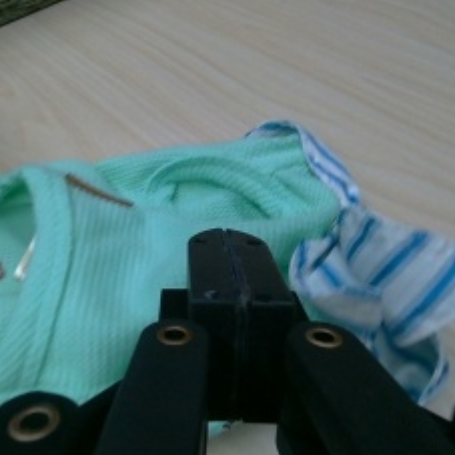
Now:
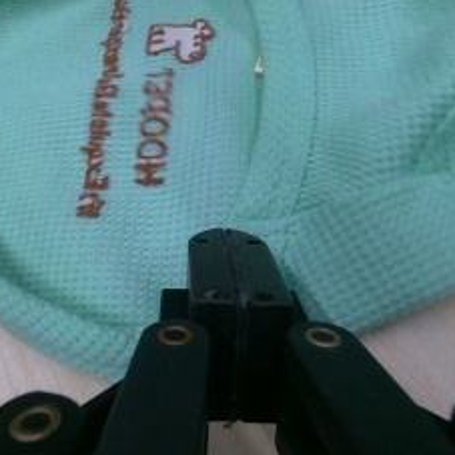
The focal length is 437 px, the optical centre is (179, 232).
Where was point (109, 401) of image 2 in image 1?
on the gripper
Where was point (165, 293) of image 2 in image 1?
on the gripper
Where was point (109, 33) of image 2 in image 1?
out of view
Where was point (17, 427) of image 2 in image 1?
on the gripper
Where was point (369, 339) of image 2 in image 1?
out of view
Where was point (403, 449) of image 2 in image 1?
on the gripper
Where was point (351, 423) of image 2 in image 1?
on the gripper
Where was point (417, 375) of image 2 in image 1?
out of view
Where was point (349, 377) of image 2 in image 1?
on the gripper
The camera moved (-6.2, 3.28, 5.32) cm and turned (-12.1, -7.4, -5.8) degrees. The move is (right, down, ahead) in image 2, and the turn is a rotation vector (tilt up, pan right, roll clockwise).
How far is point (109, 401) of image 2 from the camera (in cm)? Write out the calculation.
In image 1: it moves with the camera, so can't triangulate
Estimated depth ≈ 6.5 cm
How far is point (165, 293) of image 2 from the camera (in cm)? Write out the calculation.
In image 1: it moves with the camera, so can't triangulate
Estimated depth ≈ 9.0 cm
